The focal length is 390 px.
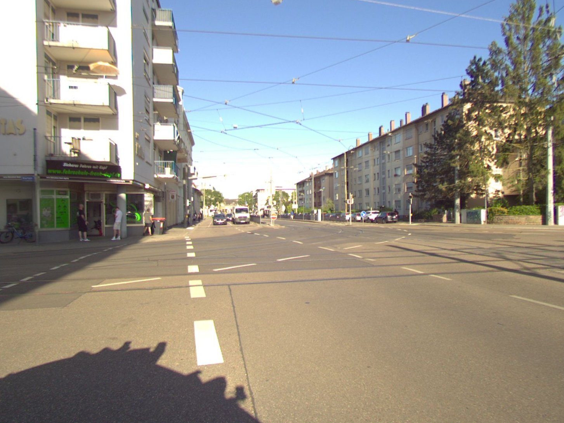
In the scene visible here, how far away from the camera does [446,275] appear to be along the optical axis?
7800mm

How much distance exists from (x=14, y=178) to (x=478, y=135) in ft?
130

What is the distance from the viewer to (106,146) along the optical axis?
1935 centimetres

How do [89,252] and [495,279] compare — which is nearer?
[495,279]

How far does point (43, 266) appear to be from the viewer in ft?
33.0

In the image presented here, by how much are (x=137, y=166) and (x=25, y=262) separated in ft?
41.4

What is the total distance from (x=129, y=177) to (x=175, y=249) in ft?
29.8

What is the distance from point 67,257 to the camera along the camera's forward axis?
40.5 ft

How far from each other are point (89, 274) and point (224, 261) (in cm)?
350

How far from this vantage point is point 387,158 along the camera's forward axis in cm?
7039

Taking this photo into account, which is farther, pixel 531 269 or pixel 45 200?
pixel 45 200

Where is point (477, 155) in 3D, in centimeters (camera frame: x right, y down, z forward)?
(1982, -558, 3975)

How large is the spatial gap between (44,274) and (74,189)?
14.4 metres

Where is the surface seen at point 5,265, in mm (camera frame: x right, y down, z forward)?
(-7756, 1472, 10694)

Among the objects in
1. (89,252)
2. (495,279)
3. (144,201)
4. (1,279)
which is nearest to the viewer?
(495,279)

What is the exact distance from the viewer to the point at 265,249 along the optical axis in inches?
555

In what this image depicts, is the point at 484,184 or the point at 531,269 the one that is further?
the point at 484,184

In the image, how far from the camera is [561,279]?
7.36 metres

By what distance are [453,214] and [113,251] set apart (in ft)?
138

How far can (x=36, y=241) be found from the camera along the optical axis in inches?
758

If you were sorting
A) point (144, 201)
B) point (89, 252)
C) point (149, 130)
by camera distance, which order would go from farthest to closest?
point (149, 130) > point (144, 201) > point (89, 252)

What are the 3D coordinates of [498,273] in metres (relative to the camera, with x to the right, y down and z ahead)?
(4.46, 1.25, 8.07)

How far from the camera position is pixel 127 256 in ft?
40.8
